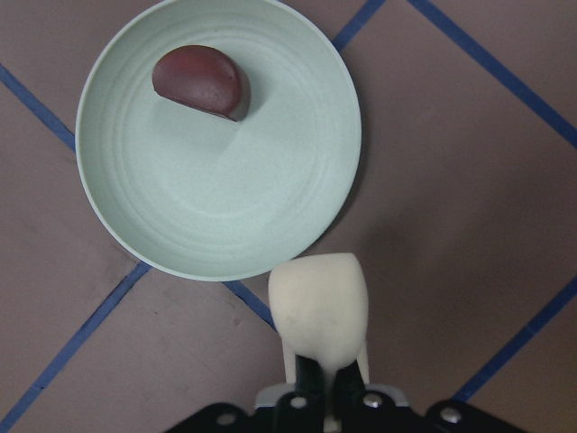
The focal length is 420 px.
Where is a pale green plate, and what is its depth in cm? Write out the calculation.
Position in the image: (211, 198)
Edge pixels: (77, 140), (360, 140)
Span in pixels = 360 − 77 = 283 px
Real span ≈ 19.8 cm
Depth = focal length × real span ÷ span in pixels = 420 × 19.8 ÷ 283 = 29.4 cm
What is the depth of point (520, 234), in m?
0.293
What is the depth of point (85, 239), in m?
0.326
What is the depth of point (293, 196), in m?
0.304
